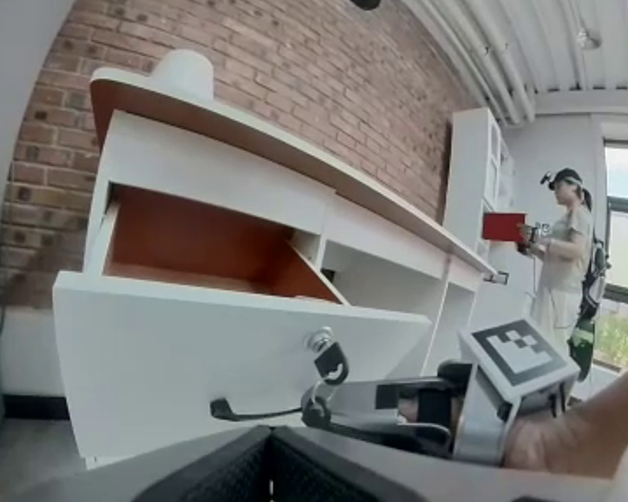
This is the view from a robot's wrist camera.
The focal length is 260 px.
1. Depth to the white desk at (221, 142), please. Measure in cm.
Roughly 30.6 centimetres from the viewpoint.
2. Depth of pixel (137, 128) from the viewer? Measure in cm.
24.1 centimetres.
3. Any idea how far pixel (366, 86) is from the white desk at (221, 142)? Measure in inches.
Looks like 50.0 inches.
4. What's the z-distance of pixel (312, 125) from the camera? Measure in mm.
Close to 1087 millimetres.
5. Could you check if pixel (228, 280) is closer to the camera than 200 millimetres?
No.
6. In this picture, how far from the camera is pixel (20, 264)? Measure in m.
Close to 0.457 metres.
